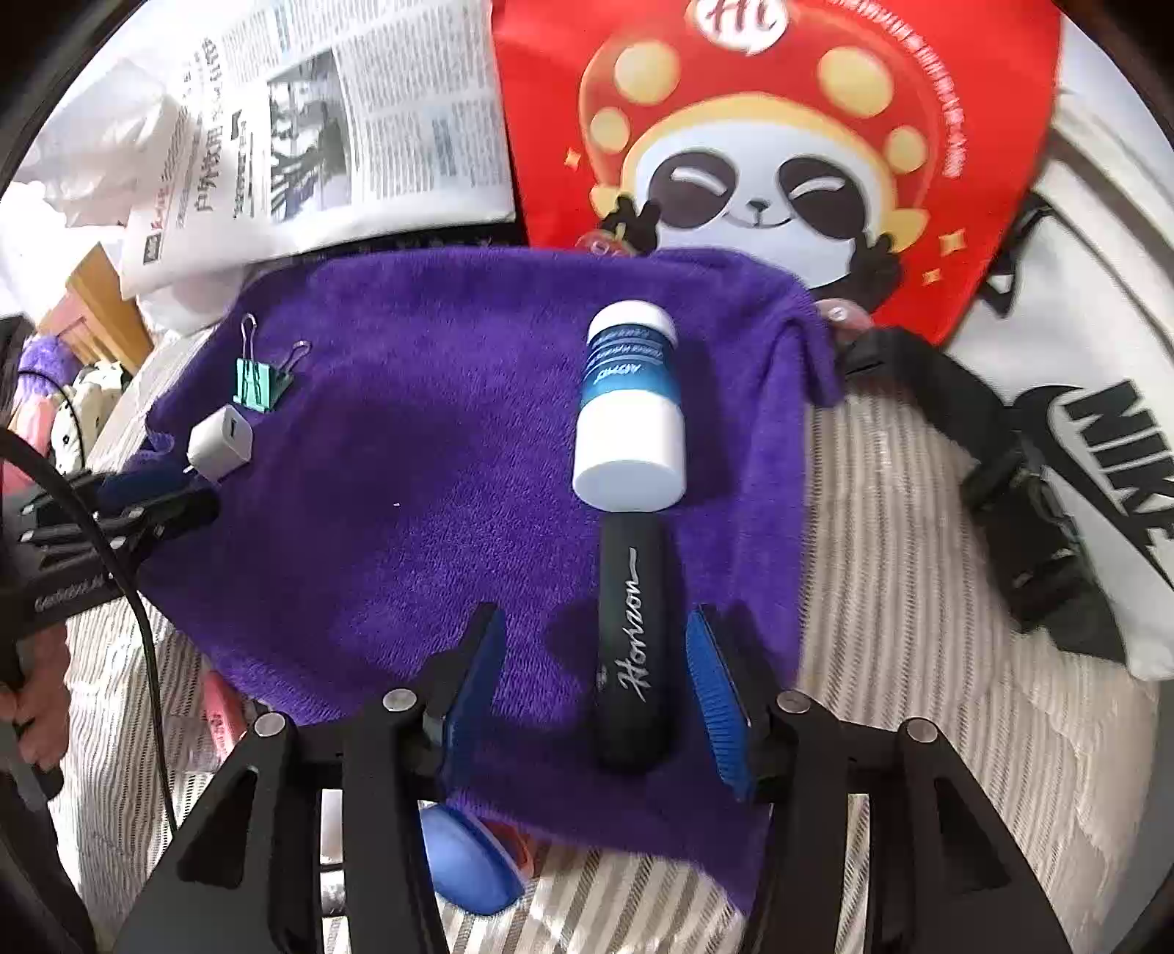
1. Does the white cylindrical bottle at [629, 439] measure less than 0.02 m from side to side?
Nope.
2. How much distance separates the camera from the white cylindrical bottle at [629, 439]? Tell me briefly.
The camera is separated from the white cylindrical bottle at [629, 439] by 133 mm.
